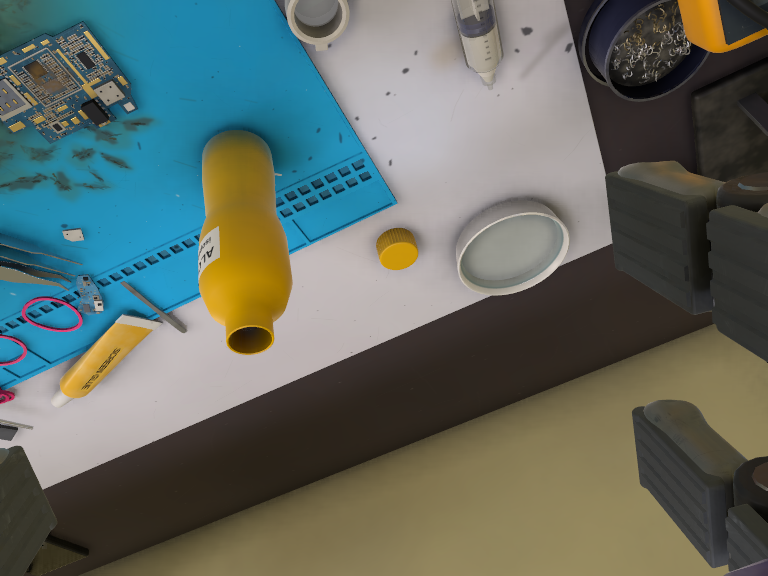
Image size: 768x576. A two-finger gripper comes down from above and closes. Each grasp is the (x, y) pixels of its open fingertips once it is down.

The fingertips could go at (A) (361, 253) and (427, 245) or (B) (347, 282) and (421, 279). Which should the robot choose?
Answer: A

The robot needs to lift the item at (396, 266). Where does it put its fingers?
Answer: [[361, 254], [429, 234]]

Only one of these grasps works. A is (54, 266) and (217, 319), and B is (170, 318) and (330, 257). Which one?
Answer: B

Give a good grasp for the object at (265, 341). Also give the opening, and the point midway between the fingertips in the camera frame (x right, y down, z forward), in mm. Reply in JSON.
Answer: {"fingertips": [[162, 313], [329, 251]], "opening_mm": 85, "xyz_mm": [-65, -2, 311]}

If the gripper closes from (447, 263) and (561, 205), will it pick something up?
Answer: Yes

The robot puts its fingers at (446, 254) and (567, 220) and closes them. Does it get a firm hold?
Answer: Yes

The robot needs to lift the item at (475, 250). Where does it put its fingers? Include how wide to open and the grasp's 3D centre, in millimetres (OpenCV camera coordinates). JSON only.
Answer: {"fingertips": [[449, 266], [565, 214]], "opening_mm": 90, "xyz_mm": [89, -34, 483]}

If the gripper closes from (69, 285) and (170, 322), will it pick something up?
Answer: No

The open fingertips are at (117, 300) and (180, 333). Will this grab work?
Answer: No

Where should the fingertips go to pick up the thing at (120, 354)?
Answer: [[74, 339], [138, 360]]

